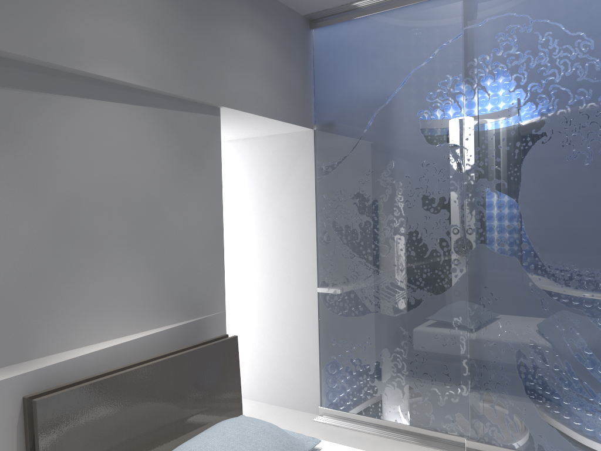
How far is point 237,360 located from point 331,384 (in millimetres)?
1207

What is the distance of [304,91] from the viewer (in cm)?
351

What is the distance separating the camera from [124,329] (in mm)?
2271

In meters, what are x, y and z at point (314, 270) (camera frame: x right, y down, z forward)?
(0.10, 0.31, 3.64)

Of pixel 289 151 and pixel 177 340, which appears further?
pixel 289 151

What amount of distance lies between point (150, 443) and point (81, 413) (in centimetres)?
36

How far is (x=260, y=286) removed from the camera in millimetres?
3905

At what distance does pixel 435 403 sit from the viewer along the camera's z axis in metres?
3.17

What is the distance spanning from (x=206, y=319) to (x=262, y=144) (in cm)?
161

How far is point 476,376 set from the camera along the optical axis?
118 inches

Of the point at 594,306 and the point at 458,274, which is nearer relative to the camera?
the point at 594,306

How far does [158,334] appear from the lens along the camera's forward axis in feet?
7.73

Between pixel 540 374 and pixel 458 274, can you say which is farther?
pixel 458 274

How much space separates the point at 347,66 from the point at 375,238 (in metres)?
1.15

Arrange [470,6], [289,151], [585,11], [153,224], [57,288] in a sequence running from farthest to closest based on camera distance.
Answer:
[289,151] > [470,6] > [585,11] > [153,224] > [57,288]

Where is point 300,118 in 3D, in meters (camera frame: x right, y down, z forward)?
(0.00, -0.71, 3.46)

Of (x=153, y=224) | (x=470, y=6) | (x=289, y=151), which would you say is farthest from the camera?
(x=289, y=151)

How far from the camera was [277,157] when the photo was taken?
12.4 ft

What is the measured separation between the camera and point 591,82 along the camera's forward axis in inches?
104

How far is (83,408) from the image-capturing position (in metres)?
1.85

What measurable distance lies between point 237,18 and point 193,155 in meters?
0.86

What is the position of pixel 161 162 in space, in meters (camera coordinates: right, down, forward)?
(-0.66, -0.30, 2.46)

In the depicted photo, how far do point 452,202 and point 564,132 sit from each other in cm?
69
